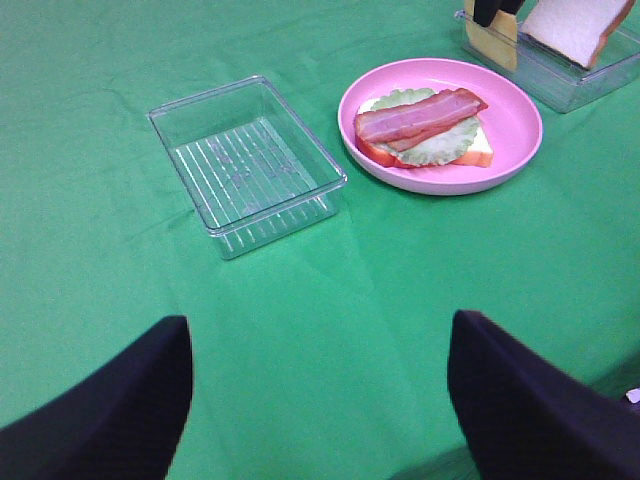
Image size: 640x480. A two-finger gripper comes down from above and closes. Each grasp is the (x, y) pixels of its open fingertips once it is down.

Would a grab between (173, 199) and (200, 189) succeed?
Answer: Yes

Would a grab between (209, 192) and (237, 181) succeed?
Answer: No

